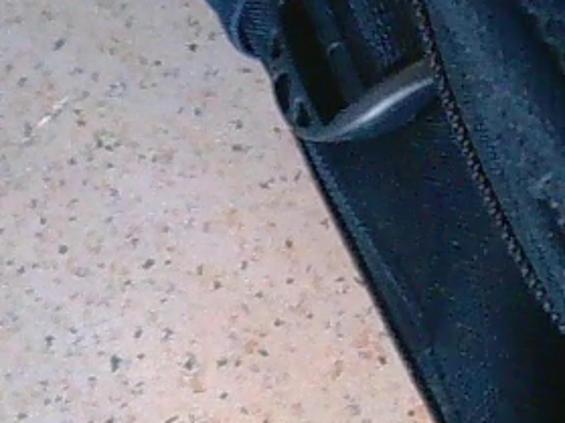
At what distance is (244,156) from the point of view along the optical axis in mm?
198

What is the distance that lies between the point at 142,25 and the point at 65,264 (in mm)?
70

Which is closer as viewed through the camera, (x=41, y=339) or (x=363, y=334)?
(x=363, y=334)

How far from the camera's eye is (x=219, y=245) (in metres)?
0.199

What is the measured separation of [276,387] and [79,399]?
6.8cm

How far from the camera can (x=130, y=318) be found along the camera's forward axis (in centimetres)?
21.4

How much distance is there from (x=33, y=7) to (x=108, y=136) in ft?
0.189

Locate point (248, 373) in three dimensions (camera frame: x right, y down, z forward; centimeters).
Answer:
(-0.8, 3.9, 18.9)

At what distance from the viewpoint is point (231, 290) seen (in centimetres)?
19.5

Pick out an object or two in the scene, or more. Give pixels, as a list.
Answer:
- black plastic buckle (351, 43)

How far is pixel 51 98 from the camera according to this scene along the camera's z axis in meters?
0.246

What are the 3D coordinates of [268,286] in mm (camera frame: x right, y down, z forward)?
(-3, 18, 189)

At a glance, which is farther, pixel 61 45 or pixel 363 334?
pixel 61 45

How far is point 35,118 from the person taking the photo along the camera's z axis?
0.249 meters

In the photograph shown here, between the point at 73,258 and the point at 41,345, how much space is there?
1.11 inches

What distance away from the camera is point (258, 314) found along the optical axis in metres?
0.189

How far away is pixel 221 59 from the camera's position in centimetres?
20.7

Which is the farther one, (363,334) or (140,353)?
(140,353)
